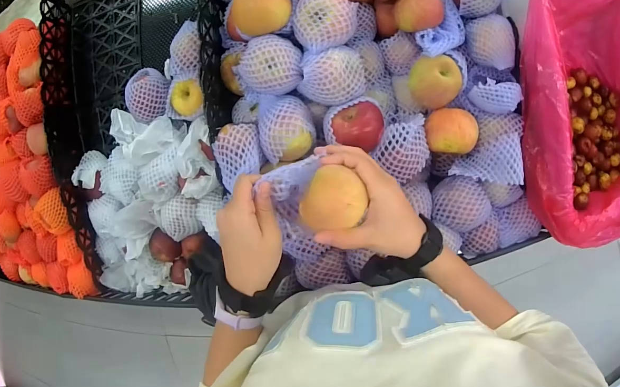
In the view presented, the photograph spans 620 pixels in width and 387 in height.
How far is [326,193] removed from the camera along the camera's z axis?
30.1 cm

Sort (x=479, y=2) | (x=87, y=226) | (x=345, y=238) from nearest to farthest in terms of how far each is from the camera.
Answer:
(x=345, y=238) < (x=479, y=2) < (x=87, y=226)

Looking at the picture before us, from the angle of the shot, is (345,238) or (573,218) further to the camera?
(573,218)

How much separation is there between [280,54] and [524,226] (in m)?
0.44

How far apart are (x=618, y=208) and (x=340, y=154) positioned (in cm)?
48.0

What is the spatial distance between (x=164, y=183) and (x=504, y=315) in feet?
1.75

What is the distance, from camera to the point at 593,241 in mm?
379

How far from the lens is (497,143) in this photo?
38.0cm

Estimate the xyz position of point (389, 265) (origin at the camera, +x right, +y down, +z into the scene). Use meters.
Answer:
(0.082, 0.078, 0.332)

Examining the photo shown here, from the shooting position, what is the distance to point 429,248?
1.032ft

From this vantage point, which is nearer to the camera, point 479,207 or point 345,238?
point 345,238

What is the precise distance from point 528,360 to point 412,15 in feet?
1.39

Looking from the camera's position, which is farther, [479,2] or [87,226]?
[87,226]

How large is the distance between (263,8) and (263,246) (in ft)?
0.95

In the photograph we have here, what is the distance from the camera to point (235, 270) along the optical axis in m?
0.32

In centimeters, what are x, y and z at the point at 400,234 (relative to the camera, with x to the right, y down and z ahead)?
(8.7, 4.2, 31.1)

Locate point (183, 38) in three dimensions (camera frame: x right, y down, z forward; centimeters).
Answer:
(-21.0, -23.1, 44.1)

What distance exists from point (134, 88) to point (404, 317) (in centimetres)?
49.7

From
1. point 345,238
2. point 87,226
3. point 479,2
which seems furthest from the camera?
point 87,226

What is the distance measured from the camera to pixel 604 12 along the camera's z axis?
12.45 inches

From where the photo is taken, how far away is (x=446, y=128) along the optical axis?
1.308 feet

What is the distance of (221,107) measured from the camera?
1.546 feet

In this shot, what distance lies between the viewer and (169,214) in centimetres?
52.8
